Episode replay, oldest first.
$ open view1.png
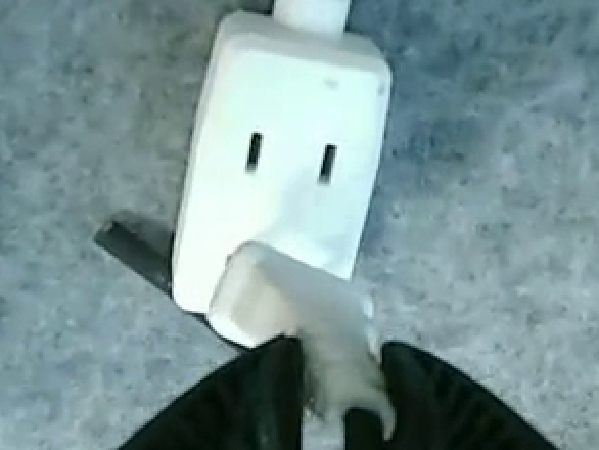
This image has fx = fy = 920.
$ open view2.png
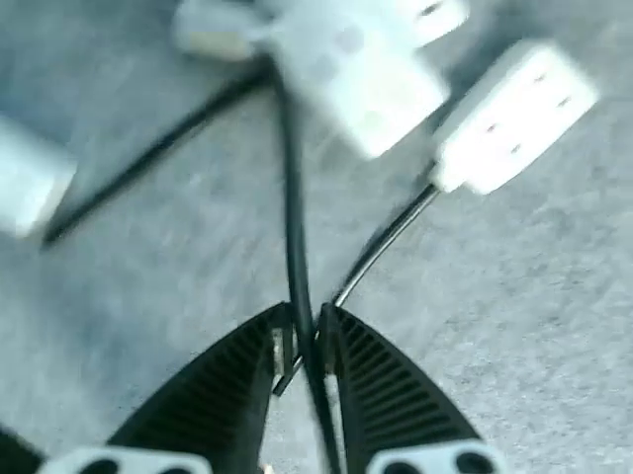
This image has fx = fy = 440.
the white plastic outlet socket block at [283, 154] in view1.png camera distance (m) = 0.16
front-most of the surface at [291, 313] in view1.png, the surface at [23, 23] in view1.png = surface at [291, 313] in view1.png
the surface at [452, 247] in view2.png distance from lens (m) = 0.20
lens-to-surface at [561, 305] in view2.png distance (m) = 0.21
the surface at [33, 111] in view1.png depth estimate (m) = 0.16
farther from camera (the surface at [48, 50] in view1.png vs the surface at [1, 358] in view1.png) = surface at [1, 358] in view1.png
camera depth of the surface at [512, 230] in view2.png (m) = 0.19
